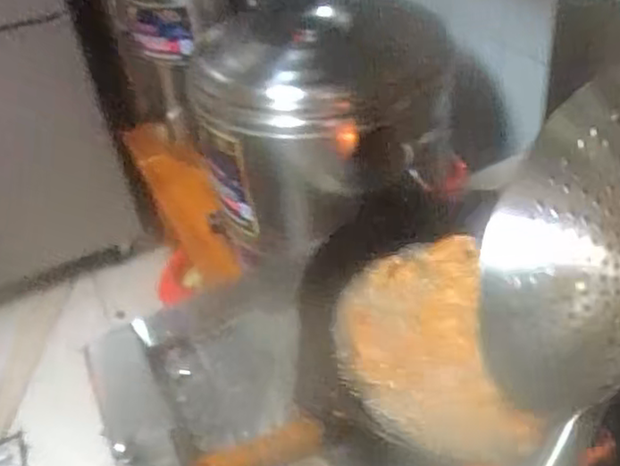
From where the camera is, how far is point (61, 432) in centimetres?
162.4

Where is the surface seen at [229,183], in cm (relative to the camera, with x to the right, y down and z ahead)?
(-12.2, -7.5, 102.6)

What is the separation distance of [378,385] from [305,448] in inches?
7.52

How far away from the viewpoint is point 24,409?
1673 millimetres

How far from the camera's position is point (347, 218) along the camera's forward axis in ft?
3.499

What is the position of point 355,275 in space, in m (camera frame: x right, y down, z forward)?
(0.053, 0.050, 0.790)

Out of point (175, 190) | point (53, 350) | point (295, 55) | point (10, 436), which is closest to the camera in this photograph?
point (295, 55)

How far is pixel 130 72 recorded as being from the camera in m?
1.415

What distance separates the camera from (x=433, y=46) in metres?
0.932

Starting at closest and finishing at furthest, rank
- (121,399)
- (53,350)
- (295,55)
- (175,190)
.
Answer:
(121,399)
(295,55)
(175,190)
(53,350)

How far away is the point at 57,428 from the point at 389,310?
117.1cm

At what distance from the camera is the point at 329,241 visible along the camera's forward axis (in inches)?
43.12

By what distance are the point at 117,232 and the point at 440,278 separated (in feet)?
4.663

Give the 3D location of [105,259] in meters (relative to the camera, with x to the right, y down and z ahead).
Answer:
(-0.595, 0.077, 2.006)

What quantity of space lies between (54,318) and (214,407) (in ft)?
3.915

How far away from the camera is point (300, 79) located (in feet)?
3.008

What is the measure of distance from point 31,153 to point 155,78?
852mm

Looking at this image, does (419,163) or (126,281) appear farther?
(126,281)

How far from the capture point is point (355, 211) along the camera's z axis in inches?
41.64

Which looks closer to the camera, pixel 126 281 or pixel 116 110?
pixel 116 110

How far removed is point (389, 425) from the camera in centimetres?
64.7

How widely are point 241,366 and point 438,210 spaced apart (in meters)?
0.360

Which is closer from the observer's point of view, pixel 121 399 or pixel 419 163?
pixel 121 399
